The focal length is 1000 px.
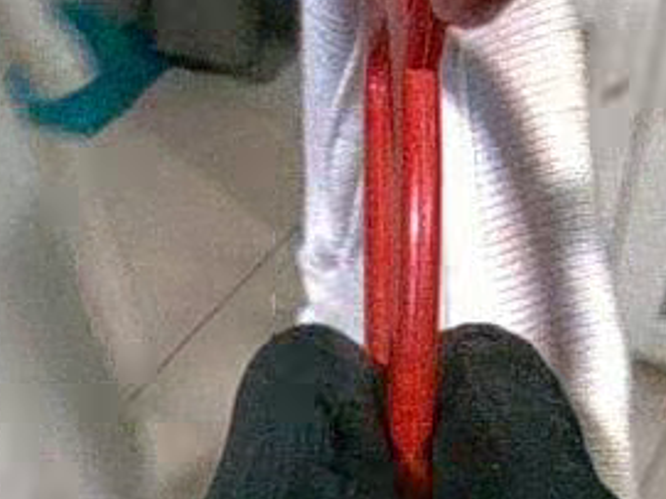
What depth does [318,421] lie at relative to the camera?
0.074 meters

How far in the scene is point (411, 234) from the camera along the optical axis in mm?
94

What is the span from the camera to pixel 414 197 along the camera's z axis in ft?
0.315

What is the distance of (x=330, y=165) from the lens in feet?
0.441

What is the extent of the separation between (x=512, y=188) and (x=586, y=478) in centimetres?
5.6

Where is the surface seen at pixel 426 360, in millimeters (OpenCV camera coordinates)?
(8, 10, 86)

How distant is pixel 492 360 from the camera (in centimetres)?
8.6

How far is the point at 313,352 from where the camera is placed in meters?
0.085

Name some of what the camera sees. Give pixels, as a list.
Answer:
- red hanger [396,207]

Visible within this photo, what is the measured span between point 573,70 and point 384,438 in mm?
64

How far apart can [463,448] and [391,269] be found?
26 mm

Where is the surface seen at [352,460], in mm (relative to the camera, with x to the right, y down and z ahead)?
(1, 15, 71)

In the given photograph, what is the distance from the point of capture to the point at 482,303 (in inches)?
4.77

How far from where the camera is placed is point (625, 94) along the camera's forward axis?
3.037 feet
